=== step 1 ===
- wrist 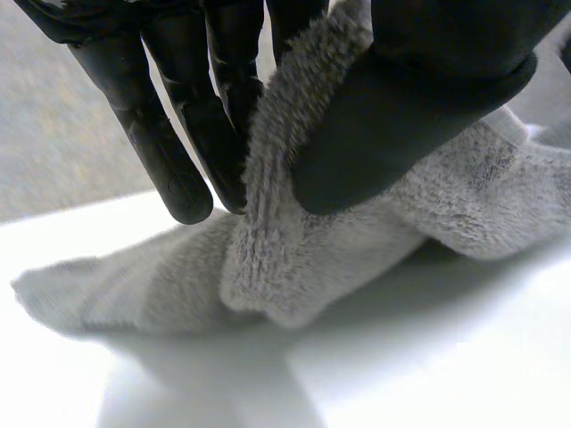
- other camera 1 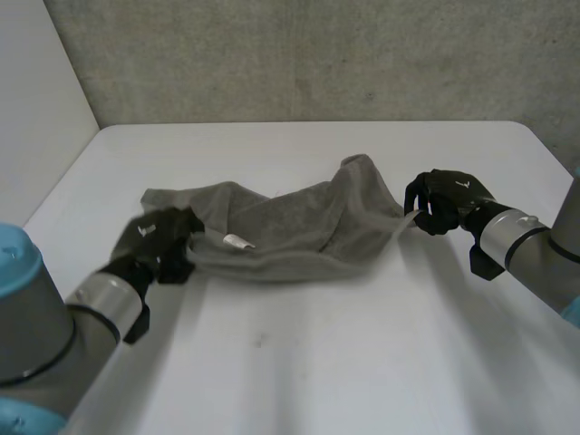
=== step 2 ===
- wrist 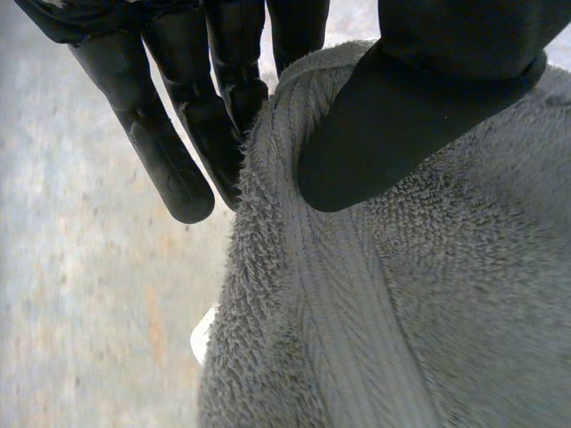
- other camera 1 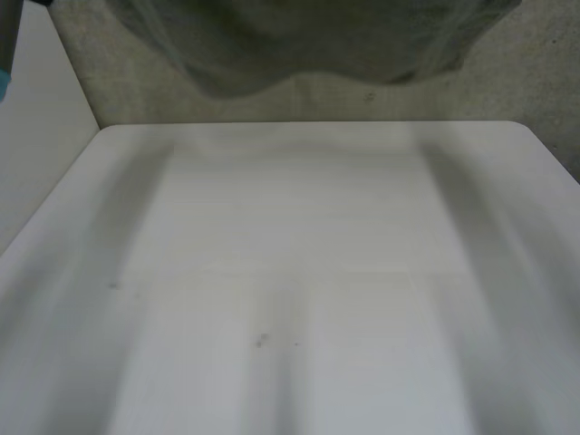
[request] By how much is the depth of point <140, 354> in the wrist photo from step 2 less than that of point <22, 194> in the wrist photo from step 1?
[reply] 12.3cm
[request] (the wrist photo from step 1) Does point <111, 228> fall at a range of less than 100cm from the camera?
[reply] Yes
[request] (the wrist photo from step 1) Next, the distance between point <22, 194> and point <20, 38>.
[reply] 25.1cm
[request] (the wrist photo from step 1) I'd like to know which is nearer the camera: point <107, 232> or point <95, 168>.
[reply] Point <107, 232>
